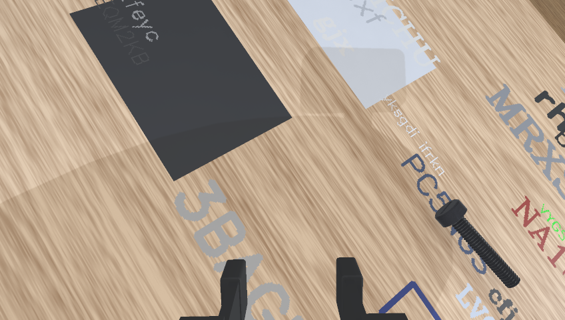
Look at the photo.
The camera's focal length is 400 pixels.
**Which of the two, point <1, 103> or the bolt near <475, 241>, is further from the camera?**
The farther one is the bolt near <475, 241>.

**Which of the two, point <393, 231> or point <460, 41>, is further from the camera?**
The farther one is point <460, 41>.

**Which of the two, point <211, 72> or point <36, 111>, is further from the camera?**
The farther one is point <211, 72>.

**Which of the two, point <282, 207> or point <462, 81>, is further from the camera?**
The farther one is point <462, 81>.

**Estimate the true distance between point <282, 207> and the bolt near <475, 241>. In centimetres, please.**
It comes to 12.4 cm.

